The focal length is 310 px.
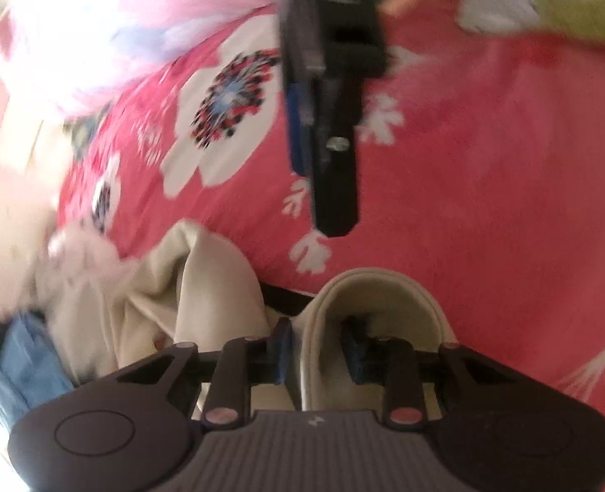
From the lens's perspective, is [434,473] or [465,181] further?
[465,181]

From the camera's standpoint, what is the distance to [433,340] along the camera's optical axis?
0.108 meters

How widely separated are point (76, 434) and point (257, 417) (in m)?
0.041

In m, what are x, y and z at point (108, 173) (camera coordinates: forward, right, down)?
(0.435, -0.318, -0.120)

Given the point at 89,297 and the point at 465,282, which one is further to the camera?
the point at 89,297

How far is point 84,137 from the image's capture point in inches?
30.33

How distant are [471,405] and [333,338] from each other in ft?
0.232

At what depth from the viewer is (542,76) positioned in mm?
118

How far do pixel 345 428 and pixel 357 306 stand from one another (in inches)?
2.64

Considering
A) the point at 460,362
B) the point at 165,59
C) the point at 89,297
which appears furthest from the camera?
the point at 165,59

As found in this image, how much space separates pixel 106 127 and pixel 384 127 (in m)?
0.668

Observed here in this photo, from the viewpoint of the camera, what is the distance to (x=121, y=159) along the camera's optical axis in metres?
0.404

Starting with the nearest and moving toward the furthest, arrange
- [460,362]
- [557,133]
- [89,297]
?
[460,362]
[557,133]
[89,297]

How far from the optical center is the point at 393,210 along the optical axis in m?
0.156

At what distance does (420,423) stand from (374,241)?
0.111 meters

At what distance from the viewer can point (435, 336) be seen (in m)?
0.107

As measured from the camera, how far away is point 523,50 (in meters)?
0.125

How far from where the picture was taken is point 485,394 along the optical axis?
59mm

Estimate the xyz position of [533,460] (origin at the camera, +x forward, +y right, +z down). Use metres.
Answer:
(0.035, 0.042, 0.039)

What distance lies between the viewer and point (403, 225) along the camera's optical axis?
15.1 cm

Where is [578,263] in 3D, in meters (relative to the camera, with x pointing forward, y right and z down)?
(0.098, 0.121, 0.006)

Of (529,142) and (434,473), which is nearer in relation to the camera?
(434,473)

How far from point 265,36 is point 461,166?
0.226 meters
